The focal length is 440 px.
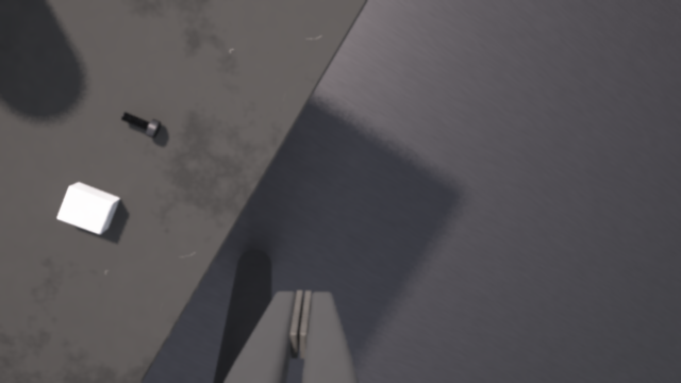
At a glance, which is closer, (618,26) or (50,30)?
(50,30)

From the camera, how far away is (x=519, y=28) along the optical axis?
45.21 inches

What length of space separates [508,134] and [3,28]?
1.123 m

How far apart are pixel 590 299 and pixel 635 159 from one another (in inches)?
17.35

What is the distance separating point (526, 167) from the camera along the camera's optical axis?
1.234 metres

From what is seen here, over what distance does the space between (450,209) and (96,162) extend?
1001 millimetres

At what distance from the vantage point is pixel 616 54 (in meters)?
1.204

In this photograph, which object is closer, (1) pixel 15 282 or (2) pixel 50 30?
(2) pixel 50 30

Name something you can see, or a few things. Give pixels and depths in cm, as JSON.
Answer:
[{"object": "block", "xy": [88, 207], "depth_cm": 35.3}, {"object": "bolt", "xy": [143, 125], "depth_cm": 35.4}]

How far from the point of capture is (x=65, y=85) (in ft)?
1.147

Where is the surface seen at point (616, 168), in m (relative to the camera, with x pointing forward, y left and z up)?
(1.277, -0.796, 0.066)

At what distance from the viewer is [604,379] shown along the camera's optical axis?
4.697 ft

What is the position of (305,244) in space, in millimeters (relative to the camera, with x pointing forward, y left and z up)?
(1184, 92, -141)

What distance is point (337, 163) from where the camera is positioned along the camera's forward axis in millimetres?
1151

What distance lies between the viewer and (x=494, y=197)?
1.238m

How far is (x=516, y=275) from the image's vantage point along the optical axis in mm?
1301

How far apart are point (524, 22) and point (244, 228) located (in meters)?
0.899

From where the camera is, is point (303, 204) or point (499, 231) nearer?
point (303, 204)
